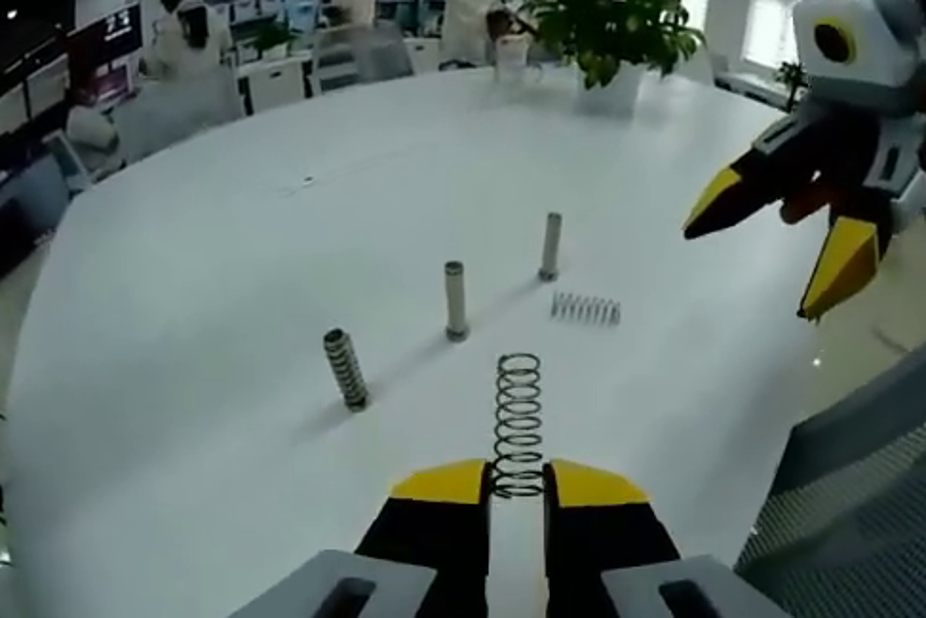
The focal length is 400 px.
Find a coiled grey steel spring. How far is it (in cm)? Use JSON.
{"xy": [582, 309], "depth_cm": 31.0}
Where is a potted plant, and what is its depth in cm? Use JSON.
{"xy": [617, 31], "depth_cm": 68.6}
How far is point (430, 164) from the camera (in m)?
0.527
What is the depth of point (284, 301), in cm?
29.1
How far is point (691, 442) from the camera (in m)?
0.218
